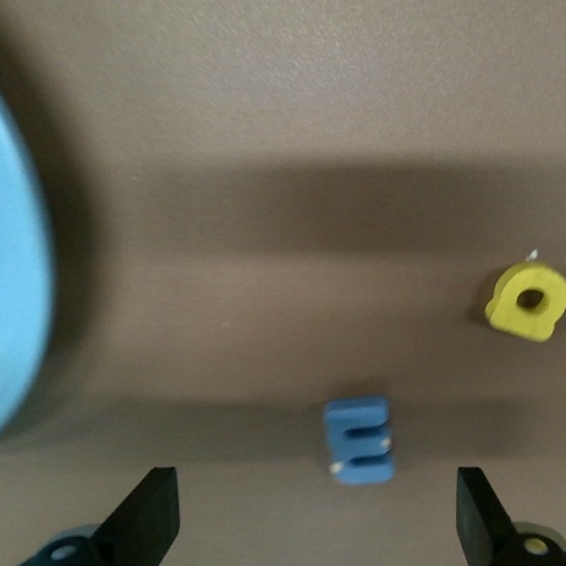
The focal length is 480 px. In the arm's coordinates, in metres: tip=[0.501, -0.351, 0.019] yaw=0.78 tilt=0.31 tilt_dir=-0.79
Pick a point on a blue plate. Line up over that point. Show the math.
Blue plate: pixel (4, 275)
Where the gripper would land: (322, 430)
Gap right in the picture ≈ -0.094 m
Gap up in the picture ≈ 0.074 m
Picture right, in the arm's axes = (cos(yaw), sin(yaw)) = (cos(0.78), sin(0.78)) = (0.711, 0.703)
Picture up, in the arm's axes = (-sin(yaw), cos(yaw)) = (-0.703, 0.711)
Move = gap right × picture right + gap up × picture up = -0.094 × (0.711, 0.703) + 0.074 × (-0.703, 0.711) = (-0.119, -0.013) m
Target = tip + move = (0.501, -0.351) + (-0.119, -0.013) = (0.382, -0.364) m
Length of the move = √((-0.119)² + (-0.013)²) = 0.120 m
Lined up to begin with (within 0.02 m)? 0.120 ≥ 0.02, so no
